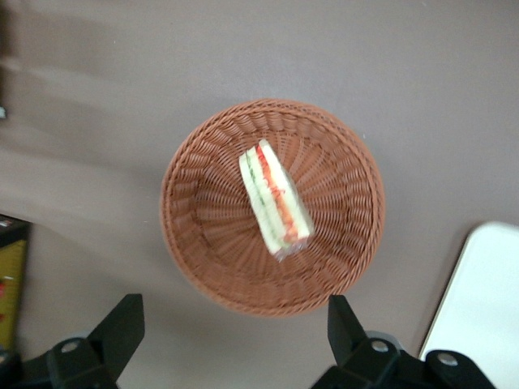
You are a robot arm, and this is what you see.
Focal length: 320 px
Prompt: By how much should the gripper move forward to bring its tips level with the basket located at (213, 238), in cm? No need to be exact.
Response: 30

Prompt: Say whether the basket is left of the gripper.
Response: yep

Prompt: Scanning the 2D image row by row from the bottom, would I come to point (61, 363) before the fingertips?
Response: yep

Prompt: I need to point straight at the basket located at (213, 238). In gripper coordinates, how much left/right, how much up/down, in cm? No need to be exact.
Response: left: 6 and down: 6

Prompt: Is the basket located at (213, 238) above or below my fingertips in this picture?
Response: above

